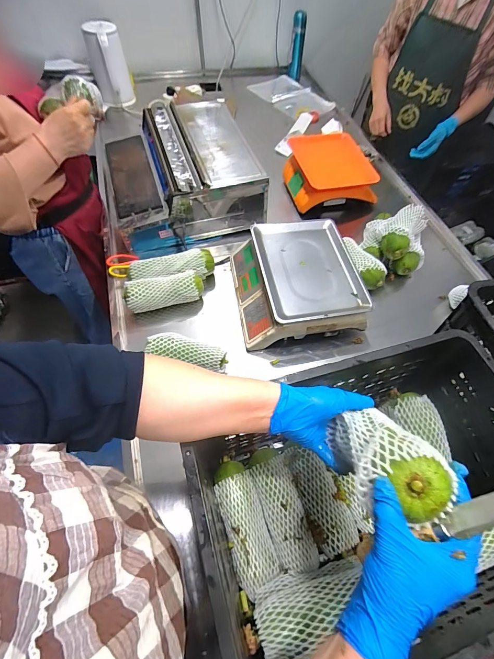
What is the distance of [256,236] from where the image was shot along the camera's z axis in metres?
0.872

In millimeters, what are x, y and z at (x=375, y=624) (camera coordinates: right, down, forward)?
(105, 239, 222)

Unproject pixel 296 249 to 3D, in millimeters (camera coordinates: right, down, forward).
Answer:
(140, -211, 852)

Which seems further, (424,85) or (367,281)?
(424,85)

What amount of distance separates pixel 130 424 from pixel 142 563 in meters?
0.137

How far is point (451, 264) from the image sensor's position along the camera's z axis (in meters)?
1.038

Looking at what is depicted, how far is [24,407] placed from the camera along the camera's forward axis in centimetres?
24.8

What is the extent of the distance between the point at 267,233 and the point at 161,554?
2.539 feet

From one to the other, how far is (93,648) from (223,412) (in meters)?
0.212

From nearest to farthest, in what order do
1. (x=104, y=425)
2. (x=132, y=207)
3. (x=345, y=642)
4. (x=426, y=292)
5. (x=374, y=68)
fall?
1. (x=345, y=642)
2. (x=104, y=425)
3. (x=132, y=207)
4. (x=426, y=292)
5. (x=374, y=68)

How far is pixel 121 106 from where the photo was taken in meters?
1.452

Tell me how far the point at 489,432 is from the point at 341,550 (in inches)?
13.21

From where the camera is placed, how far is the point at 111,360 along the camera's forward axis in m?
0.339

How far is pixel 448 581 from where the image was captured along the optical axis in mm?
225

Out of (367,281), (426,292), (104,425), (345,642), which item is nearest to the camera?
(345,642)

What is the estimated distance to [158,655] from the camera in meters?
0.228

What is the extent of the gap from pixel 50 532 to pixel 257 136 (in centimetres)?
152.6

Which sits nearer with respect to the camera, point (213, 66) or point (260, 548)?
point (260, 548)

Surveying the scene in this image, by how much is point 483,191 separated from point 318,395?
2074mm

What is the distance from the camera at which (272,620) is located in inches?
14.68

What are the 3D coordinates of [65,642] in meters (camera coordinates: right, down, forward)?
(-0.116, 0.201, 0.187)

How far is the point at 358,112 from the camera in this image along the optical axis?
1.985 metres

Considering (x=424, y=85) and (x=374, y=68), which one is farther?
(x=374, y=68)
